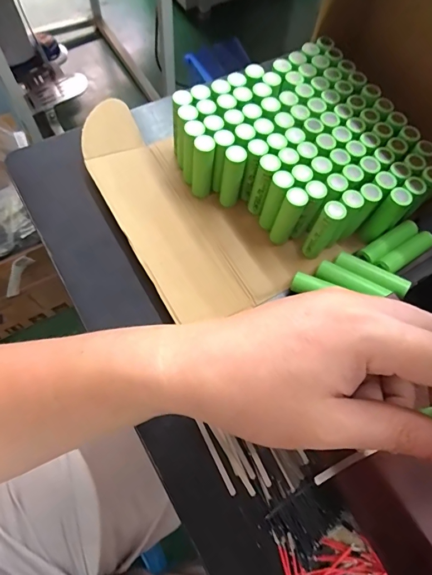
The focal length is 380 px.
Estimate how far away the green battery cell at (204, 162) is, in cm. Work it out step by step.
Edges: (205, 134), (199, 198)
Actual size ≈ 5.9 cm
Apparent size = √((205 − 199)² + (198 − 134)²) = 64 px
Depth = focal length × actual size ÷ apparent size = 380 × 5.9 ÷ 64 = 35.0 cm
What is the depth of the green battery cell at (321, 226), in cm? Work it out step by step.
Edges: (341, 202), (309, 258)
Actual size ≈ 5.6 cm
Apparent size = √((341 − 309)² + (258 − 202)²) = 64 px
Depth = focal length × actual size ÷ apparent size = 380 × 5.6 ÷ 64 = 33.2 cm
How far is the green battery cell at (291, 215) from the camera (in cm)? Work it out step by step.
Edges: (302, 188), (273, 243)
Actual size ≈ 5.5 cm
Apparent size = √((302 − 273)² + (243 − 188)²) = 62 px
Depth = focal length × actual size ÷ apparent size = 380 × 5.5 ÷ 62 = 33.7 cm
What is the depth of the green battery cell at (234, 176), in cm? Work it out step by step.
Edges: (237, 145), (228, 207)
Actual size ≈ 5.8 cm
Apparent size = √((237 − 228)² + (207 − 145)²) = 63 px
Depth = focal length × actual size ÷ apparent size = 380 × 5.8 ÷ 63 = 35.0 cm
